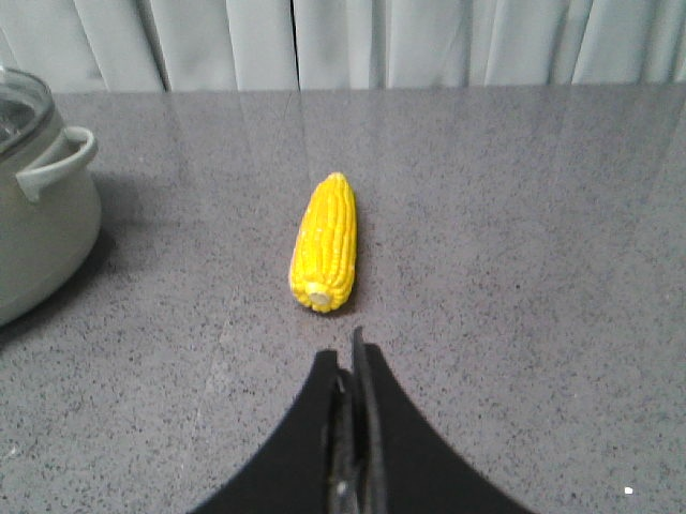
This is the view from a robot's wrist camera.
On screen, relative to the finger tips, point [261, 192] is higher.
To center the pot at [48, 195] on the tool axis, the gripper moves 22.2 centimeters to the left and 3.4 centimeters down.
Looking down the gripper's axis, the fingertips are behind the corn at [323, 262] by 27.7 centimeters.
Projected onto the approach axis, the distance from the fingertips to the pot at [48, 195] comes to 28.6 centimeters.
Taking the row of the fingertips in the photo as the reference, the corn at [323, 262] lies above it.
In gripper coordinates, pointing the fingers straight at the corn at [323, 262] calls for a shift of 1.8 centimeters to the left and 8.4 centimeters down.
